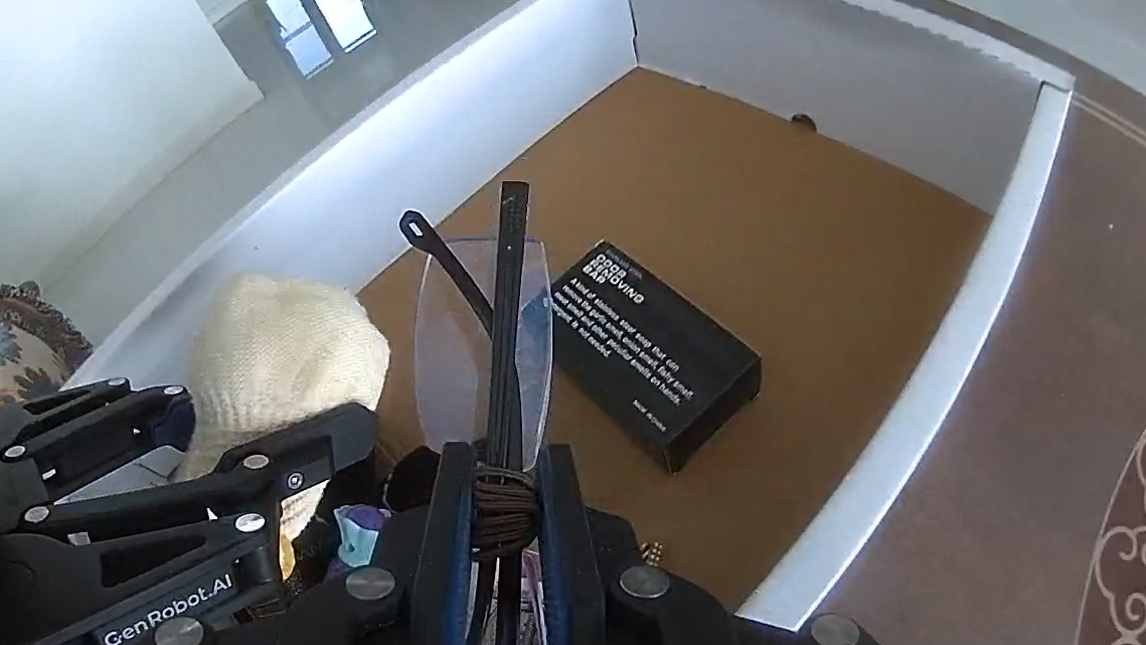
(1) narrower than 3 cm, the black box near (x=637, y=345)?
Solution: no
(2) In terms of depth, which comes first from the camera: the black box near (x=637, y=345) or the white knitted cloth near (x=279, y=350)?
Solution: the white knitted cloth
